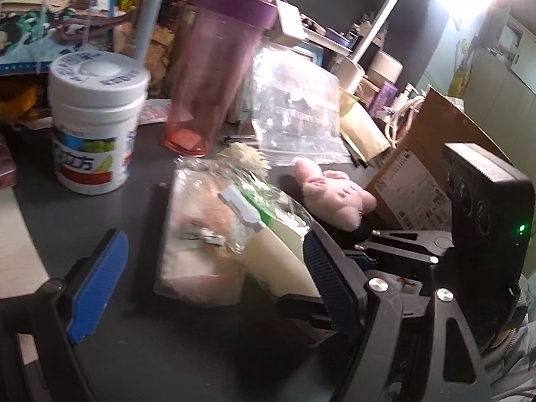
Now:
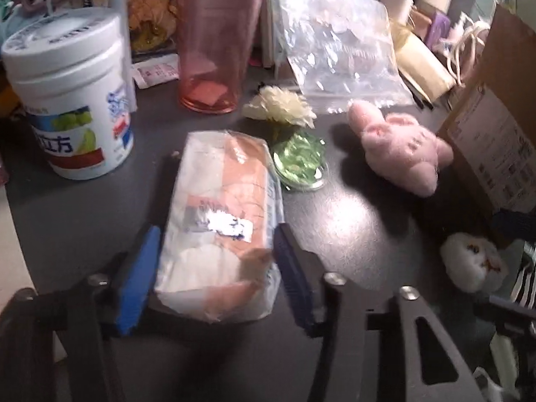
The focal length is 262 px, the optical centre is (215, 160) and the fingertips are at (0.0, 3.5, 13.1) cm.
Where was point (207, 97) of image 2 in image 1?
[186, 142]
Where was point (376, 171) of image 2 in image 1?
[311, 211]
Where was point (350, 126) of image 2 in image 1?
[295, 178]
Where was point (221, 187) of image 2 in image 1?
[203, 211]
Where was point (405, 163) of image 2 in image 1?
[334, 206]
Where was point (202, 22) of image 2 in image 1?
[197, 85]
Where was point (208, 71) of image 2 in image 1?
[189, 121]
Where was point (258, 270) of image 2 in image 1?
[233, 269]
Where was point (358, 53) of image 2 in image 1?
[307, 118]
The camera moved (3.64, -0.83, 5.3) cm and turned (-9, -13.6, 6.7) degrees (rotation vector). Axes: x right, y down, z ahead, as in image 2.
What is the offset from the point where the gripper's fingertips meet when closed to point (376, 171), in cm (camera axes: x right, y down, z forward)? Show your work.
Same point in image 1: (311, 211)
Lens distortion: too large to triangulate
Depth by eye ≈ 17.1 cm
Right of the camera ≈ 12.1 cm
Down from the camera ≈ 0.8 cm
From the fingertips = (right, down, depth) - fingertips = (12.1, 0.8, 17.1) - (0.0, 3.5, 13.1) = (12.1, -2.7, 4.0) cm
Between the fingers? no
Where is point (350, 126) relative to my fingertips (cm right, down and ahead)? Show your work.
Same point in image 1: (295, 178)
Lens distortion: too large to triangulate
Depth by eye ≈ 20.5 cm
Right of the camera ≈ 11.7 cm
Down from the camera ≈ -2.9 cm
From the fingertips = (right, down, depth) - fingertips = (11.7, -2.9, 20.5) - (0.0, 3.5, 13.1) = (11.7, -6.4, 7.4) cm
Between the fingers? no
